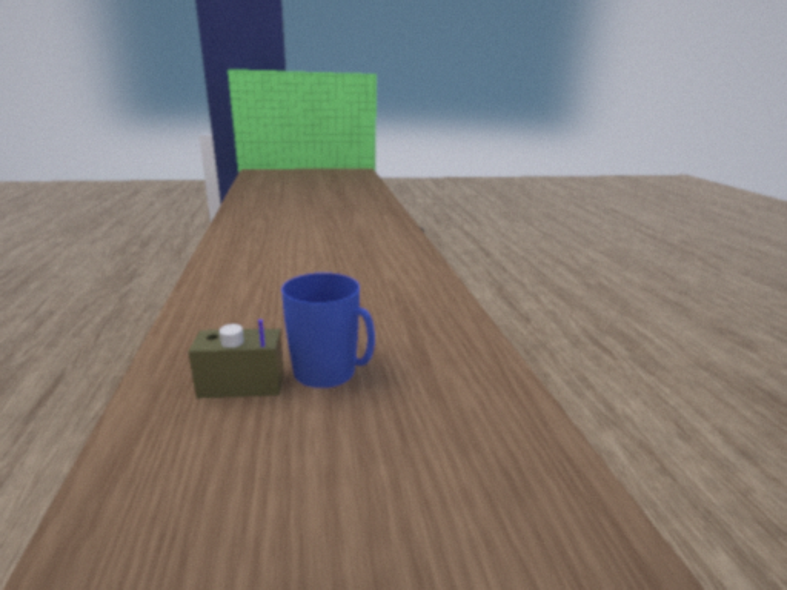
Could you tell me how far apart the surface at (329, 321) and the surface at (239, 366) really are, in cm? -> roughly 12.1 cm
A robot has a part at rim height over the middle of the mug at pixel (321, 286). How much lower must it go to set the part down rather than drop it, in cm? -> roughly 11.4 cm
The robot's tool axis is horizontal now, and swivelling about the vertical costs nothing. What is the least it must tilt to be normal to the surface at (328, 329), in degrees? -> roughly 2°
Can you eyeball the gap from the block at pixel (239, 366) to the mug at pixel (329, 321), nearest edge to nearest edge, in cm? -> roughly 0.7 cm
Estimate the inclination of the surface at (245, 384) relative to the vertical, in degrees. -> roughly 0°
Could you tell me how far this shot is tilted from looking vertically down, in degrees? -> roughly 66°
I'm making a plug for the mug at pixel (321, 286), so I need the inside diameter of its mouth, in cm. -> roughly 9.2 cm
